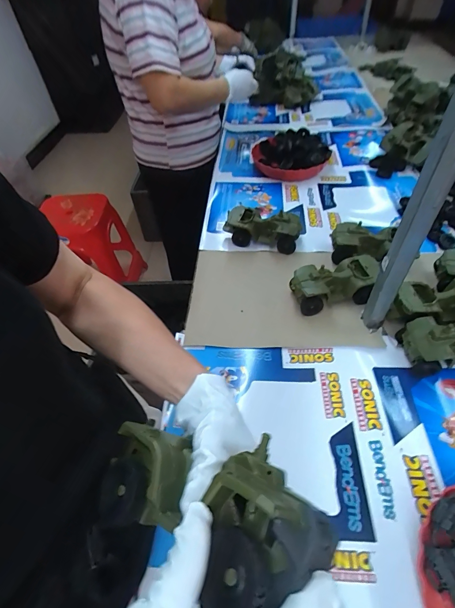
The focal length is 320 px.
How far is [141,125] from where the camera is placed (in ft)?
3.15

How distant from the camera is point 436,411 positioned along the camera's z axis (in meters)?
0.51

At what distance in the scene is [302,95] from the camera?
1.29 metres

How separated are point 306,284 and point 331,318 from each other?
113 mm

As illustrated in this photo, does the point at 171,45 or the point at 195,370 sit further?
the point at 171,45

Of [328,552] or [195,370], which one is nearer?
[328,552]

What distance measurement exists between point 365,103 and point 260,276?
3.310ft

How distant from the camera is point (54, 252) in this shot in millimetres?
289

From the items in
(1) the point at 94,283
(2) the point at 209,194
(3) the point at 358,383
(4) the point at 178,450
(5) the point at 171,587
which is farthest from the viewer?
(2) the point at 209,194

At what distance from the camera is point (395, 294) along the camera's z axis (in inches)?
23.07

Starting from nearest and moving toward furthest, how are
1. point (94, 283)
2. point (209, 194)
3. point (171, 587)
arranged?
point (171, 587), point (94, 283), point (209, 194)

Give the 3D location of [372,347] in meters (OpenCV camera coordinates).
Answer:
(0.266, 0.079, 0.591)

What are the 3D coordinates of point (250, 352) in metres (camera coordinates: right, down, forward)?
(0.043, 0.090, 0.603)

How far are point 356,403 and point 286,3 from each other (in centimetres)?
232.7

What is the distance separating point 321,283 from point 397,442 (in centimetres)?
28.7

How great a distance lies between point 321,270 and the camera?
0.62 metres

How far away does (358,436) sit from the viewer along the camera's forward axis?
19.49 inches

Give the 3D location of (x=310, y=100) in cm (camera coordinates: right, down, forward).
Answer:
(32.8, -80.0, 126.8)

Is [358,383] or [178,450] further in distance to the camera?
[358,383]

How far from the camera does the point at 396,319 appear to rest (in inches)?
23.83

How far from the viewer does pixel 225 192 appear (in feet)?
3.16

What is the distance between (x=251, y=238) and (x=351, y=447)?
1.585 feet

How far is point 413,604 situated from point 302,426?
227 millimetres
